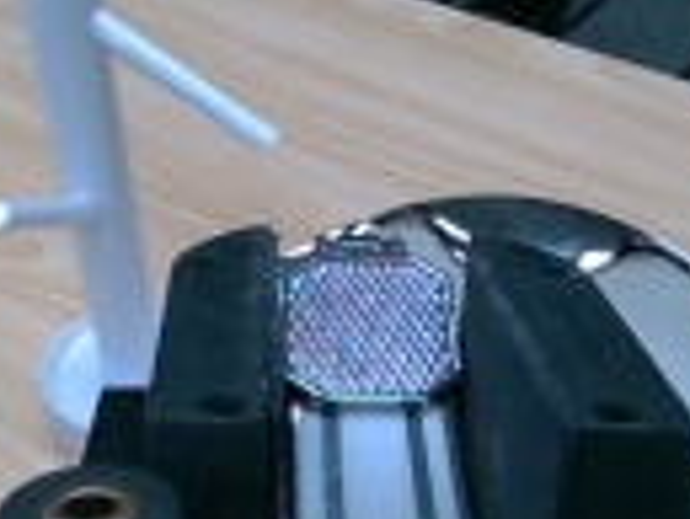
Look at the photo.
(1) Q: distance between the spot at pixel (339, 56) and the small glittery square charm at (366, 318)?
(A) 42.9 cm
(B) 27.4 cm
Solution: (A)
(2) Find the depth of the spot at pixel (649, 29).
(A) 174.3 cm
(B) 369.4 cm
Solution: (A)
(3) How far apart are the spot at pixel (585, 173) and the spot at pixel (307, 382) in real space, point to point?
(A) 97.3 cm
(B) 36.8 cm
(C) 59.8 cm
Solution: (B)
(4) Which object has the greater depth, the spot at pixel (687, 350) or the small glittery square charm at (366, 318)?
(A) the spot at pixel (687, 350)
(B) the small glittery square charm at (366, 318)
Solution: (A)
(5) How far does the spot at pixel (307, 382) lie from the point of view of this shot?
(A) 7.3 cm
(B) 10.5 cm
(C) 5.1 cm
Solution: (B)
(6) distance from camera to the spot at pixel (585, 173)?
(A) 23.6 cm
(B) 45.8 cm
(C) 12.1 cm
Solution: (B)
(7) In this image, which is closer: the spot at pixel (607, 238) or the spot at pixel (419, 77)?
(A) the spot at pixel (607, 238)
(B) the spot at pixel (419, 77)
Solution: (A)
